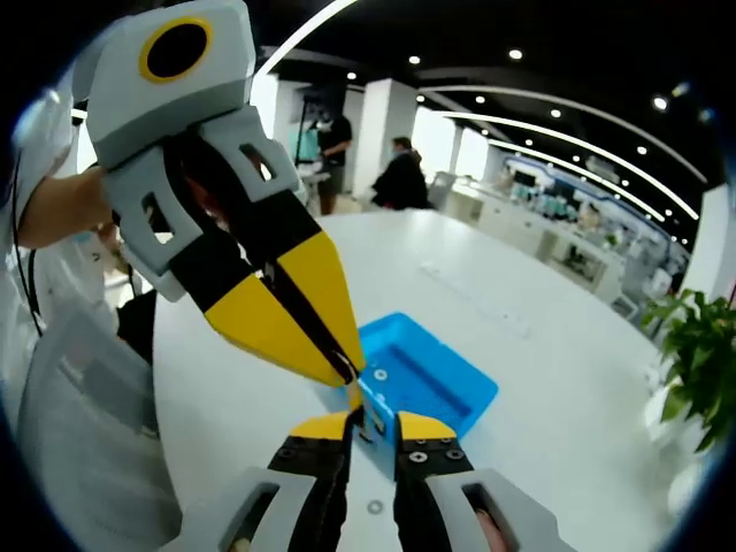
Prompt: Check whether the spot at (334, 455) lies at a greater depth than the tweezers at pixel (354, 395).
A) No
B) Yes
Response: A

Prompt: The spot at (173, 334) or the spot at (347, 136), farther from camera?
A) the spot at (347, 136)
B) the spot at (173, 334)
Response: A

Prompt: Which object has the greater depth, the spot at (191, 423) or the spot at (552, 213)?
A) the spot at (552, 213)
B) the spot at (191, 423)
Response: A

Prompt: Depth to the spot at (252, 329), please.
A) 6.6 cm
B) 2.3 cm
C) 3.9 cm
Response: A

